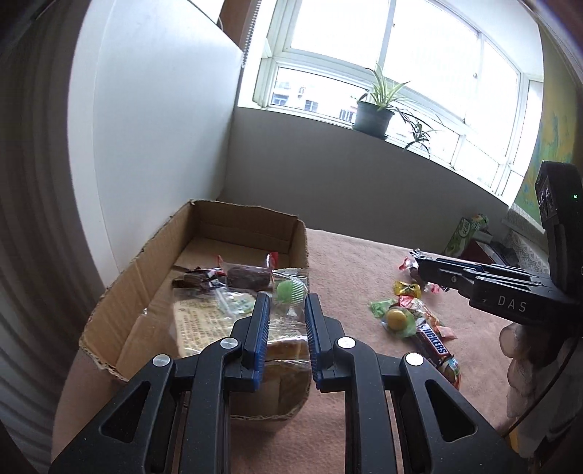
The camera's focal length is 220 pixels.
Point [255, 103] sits 47.6 in from the camera.
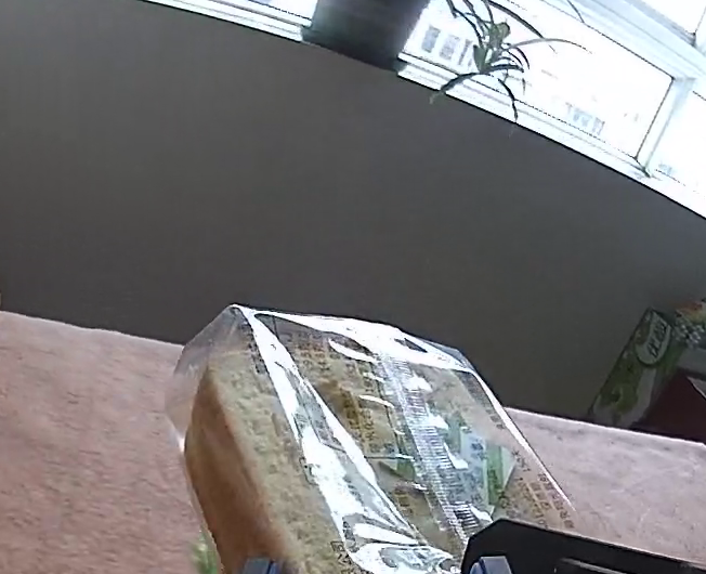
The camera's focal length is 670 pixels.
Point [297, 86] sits 31.0 in from the camera.
